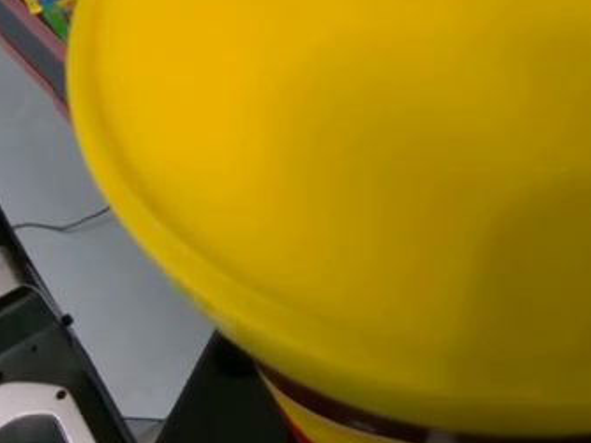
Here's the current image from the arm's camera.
Prompt: depth of the surface at (120, 272)
Response: 1.41 meters

Prompt: Please tell me whether the surface at (48, 195) or the surface at (0, 279) is farther from the camera.
Response: The surface at (48, 195)

Prompt: How long would a straight line from the surface at (101, 219) to the surface at (11, 96) be?
Response: 0.54 meters

Prompt: the depth at the surface at (48, 223)?
Response: 1.51 meters

Prompt: Is the separation between the surface at (101, 219) and the camera under 3 meters? Return a boolean.
Response: True

Prompt: Who's closer to the camera, the surface at (134, 297) or the surface at (11, 96)?
Response: The surface at (134, 297)

Prompt: Measure the surface at (48, 223) to the surface at (48, 195), straight line.
Response: 0.09 meters

